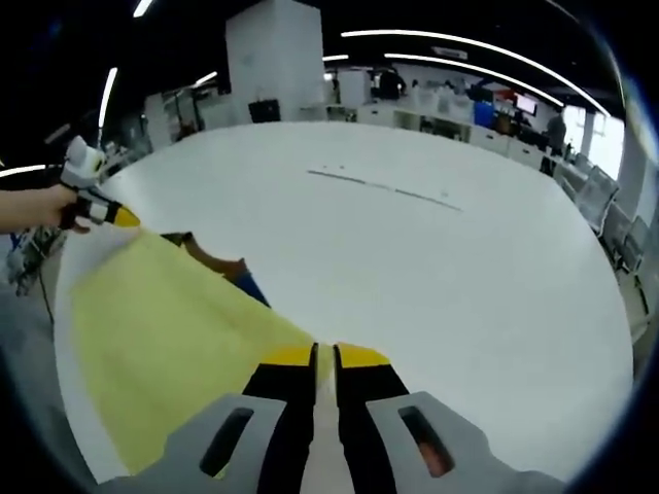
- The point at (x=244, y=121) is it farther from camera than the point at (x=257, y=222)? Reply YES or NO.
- YES
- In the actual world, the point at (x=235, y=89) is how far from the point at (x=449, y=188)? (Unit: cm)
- roughly 348.1 cm
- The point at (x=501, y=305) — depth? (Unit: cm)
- I'd say 15.3 cm.
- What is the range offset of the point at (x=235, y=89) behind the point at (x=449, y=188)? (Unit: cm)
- The point at (x=235, y=89) sits 210.1 cm further back.
